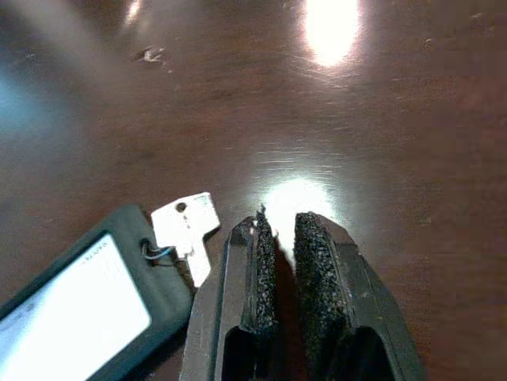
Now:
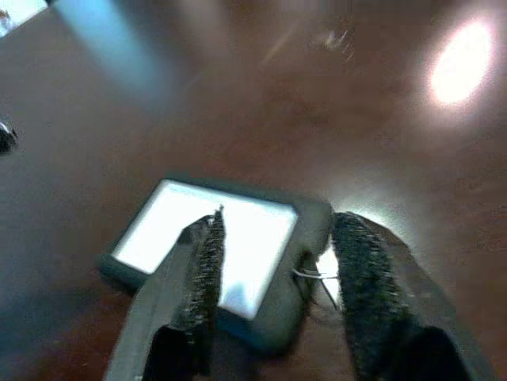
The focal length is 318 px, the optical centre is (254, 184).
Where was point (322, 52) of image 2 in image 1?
[143, 73]
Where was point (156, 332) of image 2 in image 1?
on the gripper
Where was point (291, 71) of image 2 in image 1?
[115, 102]
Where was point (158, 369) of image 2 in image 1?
on the gripper
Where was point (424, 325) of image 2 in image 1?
on the gripper
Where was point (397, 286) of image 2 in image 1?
on the gripper
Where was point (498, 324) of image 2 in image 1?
on the gripper
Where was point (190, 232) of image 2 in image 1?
on the gripper
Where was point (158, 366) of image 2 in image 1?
on the gripper
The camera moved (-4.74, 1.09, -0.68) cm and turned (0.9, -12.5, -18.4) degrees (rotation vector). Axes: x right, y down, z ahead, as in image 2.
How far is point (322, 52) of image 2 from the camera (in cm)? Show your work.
Match in image 1: (143, 73)
Lens distortion: small
With the camera's turn undone = (143, 73) rotated by (-0.9, 12.5, 18.4) degrees = (253, 65)
Parallax in x = 253 − 322 = -69 px
Pixels from centre = 253 − 254 = -1 px
Depth = (focal length × move right − pixels from centre × move ahead) / parallax = (318 × (-4.74) − (-1) × (-0.68)) / (-69) = (-1507.32 − 0.68) / (-69) = -1508 / (-69) = 21.9 cm
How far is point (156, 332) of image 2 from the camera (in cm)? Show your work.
Match in image 1: it moves with the camera, so can't triangulate
Depth by eye ≈ 6.2 cm
